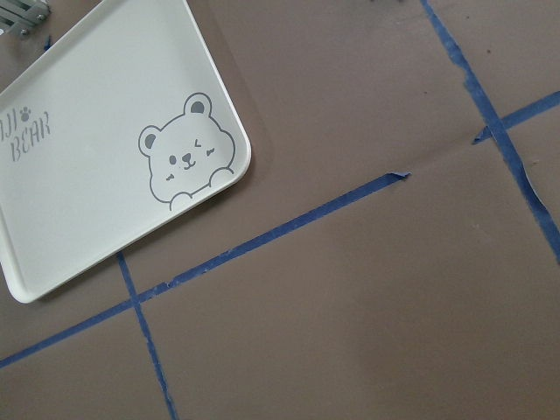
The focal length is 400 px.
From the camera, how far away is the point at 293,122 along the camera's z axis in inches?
15.08

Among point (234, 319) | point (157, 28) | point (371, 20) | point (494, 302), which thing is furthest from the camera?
point (157, 28)

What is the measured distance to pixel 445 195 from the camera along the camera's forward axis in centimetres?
33.0

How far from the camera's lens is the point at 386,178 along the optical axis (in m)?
0.349

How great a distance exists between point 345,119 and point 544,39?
16.1cm

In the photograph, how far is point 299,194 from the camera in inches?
14.94

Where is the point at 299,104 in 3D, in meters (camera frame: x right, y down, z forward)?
(0.017, -0.098, 0.381)

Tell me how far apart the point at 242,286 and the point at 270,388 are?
0.100 m

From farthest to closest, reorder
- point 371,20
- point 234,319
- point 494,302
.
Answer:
point 234,319, point 371,20, point 494,302

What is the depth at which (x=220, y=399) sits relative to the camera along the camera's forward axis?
40.8cm

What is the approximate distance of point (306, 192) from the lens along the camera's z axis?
377mm

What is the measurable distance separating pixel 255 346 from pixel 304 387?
60 millimetres

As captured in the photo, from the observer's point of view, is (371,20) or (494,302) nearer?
(494,302)

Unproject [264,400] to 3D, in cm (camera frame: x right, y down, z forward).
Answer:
(-1.6, 18.5, 39.0)

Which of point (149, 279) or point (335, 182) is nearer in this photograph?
point (335, 182)

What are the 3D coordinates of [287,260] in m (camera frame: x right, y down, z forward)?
(0.006, 0.049, 0.383)

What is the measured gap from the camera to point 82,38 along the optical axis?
48.7cm

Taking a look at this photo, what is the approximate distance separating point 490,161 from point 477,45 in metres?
0.094

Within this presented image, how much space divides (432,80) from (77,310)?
0.460 metres

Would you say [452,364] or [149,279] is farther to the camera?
[149,279]

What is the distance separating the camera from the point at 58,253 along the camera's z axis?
0.496 m

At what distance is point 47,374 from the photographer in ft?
1.652

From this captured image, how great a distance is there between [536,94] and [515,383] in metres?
0.222
